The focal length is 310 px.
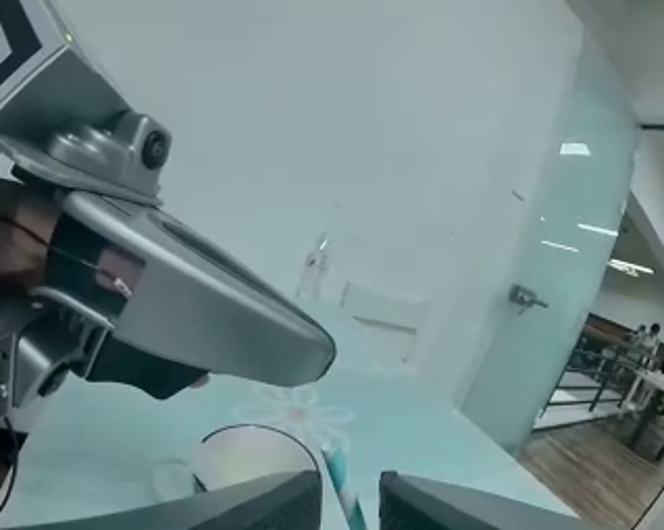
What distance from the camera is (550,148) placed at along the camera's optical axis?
3.906 ft

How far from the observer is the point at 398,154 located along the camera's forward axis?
0.994m

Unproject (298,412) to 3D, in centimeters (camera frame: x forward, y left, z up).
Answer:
(39.6, 4.7, -19.9)

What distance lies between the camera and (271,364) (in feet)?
0.360

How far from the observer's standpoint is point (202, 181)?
0.834 meters

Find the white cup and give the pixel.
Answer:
(232,460)

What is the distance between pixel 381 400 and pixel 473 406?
1156 millimetres

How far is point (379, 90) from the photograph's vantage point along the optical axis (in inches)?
36.63

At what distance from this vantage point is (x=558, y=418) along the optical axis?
2.262 m

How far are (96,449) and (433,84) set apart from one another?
1.222 m

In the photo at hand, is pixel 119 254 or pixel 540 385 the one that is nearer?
pixel 119 254

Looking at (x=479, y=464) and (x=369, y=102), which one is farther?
(x=369, y=102)

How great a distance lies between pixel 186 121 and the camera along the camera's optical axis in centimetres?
78.7

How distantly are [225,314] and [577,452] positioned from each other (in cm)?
305.9

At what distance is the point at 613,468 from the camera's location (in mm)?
1645

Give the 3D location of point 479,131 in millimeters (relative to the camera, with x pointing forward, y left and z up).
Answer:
(1068, -532, 503)

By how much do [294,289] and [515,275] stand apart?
969 mm

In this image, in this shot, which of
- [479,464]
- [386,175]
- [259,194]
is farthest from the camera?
[386,175]
